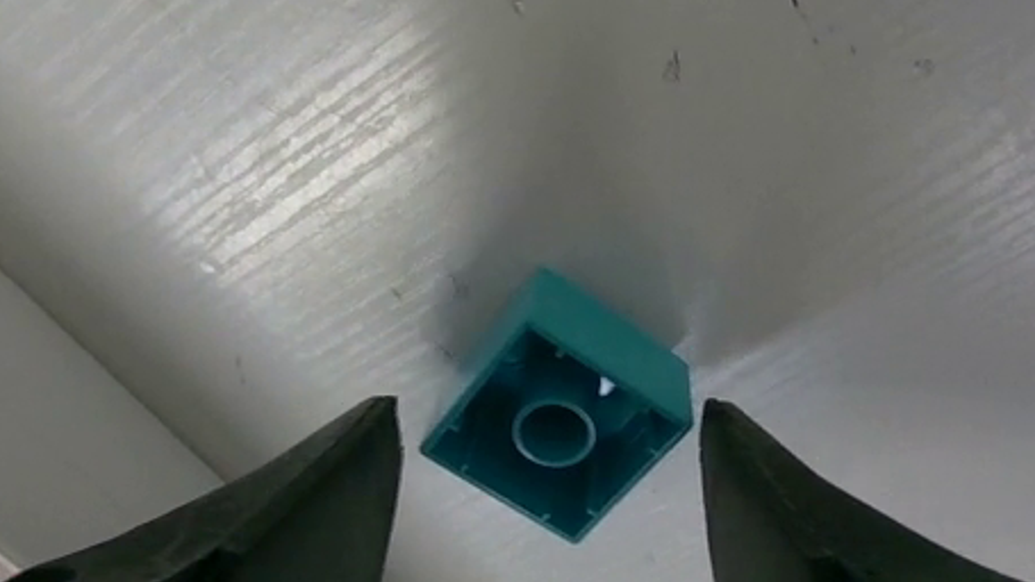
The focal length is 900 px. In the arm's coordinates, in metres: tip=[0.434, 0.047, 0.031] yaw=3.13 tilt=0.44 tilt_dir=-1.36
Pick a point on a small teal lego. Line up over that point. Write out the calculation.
Small teal lego: at (574, 403)
Spot straight below the gripper: (546, 421)
Offset right in the picture ≈ 0.005 m
Offset up in the picture ≈ 0.009 m
Picture right, in the arm's axes = (cos(yaw), sin(yaw)) = (cos(3.13), sin(3.13)) = (-1.000, 0.012)
Picture up, in the arm's axes = (-sin(yaw), cos(yaw)) = (-0.012, -1.000)
Move = offset right · picture right + offset up · picture up = 0.005 · (-1.000, 0.012) + 0.009 · (-0.012, -1.000) = (-0.005, -0.009) m
Target = tip + move = (0.434, 0.047) + (-0.005, -0.009) = (0.429, 0.038) m
Length of the move = √((-0.005)² + (-0.009)²) = 0.010 m
Lined up before moving (within 0.02 m)? 0.010 < 0.02, so yes
